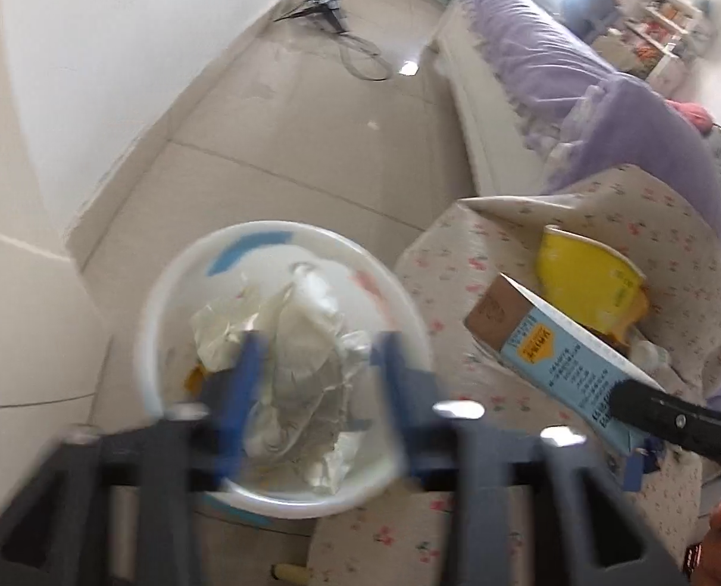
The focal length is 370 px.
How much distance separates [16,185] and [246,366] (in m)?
0.191

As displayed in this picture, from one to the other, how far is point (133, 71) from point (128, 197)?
222 mm

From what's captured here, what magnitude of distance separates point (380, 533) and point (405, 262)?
25.9 centimetres

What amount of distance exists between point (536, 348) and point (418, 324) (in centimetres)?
10.3

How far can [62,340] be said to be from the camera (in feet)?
0.836

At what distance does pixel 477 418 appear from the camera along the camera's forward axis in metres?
0.080

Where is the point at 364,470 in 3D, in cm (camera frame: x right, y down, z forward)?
(0.5, 10.9, 20.7)

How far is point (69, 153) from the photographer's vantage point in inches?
12.04

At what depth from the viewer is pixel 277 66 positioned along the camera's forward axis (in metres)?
0.844

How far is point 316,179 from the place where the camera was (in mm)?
705

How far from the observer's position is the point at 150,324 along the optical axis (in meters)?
0.171

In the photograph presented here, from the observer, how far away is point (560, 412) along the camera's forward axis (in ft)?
0.843

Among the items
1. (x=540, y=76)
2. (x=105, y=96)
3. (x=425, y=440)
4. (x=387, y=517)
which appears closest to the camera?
(x=425, y=440)

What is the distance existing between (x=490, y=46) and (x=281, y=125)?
1.833 feet

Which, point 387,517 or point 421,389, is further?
point 387,517

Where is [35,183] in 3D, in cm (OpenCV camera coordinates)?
(-20.7, -6.5, 15.8)

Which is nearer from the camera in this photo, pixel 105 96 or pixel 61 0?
pixel 61 0

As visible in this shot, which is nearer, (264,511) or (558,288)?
(264,511)

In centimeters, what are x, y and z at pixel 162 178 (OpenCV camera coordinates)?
(-34.8, -19.6, 55.4)

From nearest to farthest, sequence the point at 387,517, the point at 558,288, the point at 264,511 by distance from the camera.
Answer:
the point at 264,511 → the point at 387,517 → the point at 558,288

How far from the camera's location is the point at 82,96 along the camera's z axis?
27.9 cm

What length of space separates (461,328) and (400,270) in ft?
0.452

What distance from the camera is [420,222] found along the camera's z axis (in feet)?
2.531
